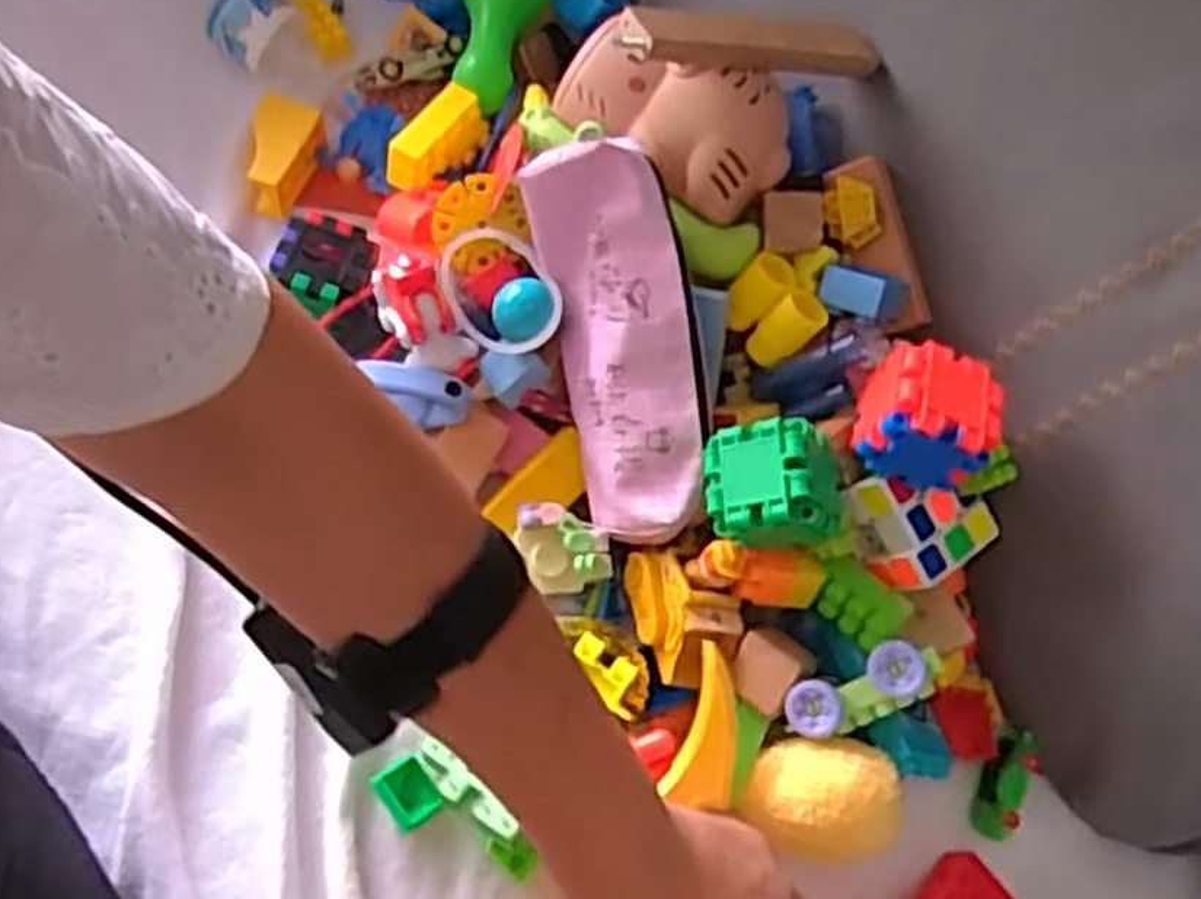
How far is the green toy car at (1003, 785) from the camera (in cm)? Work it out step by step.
Edges: (1023, 731), (987, 839)
Physical size ~ 5.6 cm
Apparent size = sqrt((1023 - 987)**2 + (839 - 731)**2) = 114 px
Focal length ~ 1130 px
Distance from the camera = focal length * physical size / apparent size = 1130 * 5.6 / 114 = 55.5 cm
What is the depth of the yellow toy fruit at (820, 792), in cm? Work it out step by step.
Edges: (740, 799), (903, 799)
Physical size ~ 7.4 cm
Apparent size = 903 - 740 = 163 px
Distance from the camera = focal length * physical size / apparent size = 1130 * 7.4 / 163 = 51.3 cm
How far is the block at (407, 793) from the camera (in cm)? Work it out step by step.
Edges: (388, 764), (427, 821)
Physical size ~ 3.2 cm
Apparent size = sqrt((427 - 388)**2 + (821 - 764)**2) = 69 px
Distance from the camera = focal length * physical size / apparent size = 1130 * 3.2 / 69 = 52.4 cm
